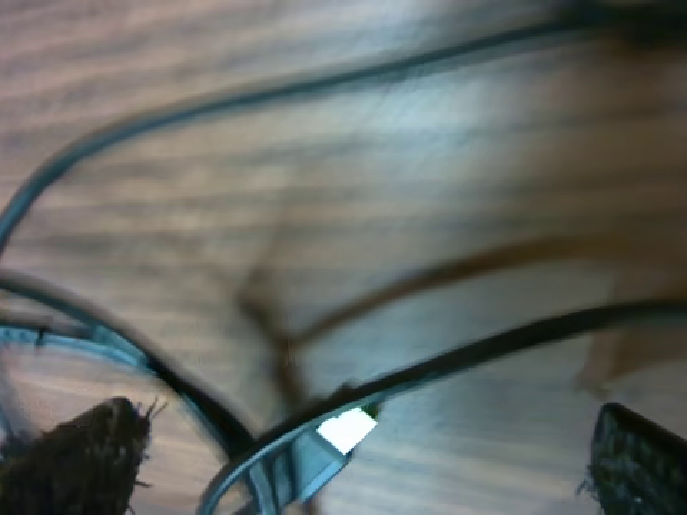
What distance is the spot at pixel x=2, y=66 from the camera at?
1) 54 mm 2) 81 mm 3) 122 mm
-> 3) 122 mm
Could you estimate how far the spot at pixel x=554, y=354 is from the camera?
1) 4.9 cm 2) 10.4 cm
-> 2) 10.4 cm
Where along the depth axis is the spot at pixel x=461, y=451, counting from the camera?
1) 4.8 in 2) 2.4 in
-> 1) 4.8 in
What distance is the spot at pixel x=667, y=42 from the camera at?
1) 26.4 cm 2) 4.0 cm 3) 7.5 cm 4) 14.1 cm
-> 3) 7.5 cm
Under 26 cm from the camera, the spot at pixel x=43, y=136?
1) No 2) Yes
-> 2) Yes
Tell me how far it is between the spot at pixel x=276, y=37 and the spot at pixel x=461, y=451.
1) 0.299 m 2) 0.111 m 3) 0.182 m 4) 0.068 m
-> 2) 0.111 m
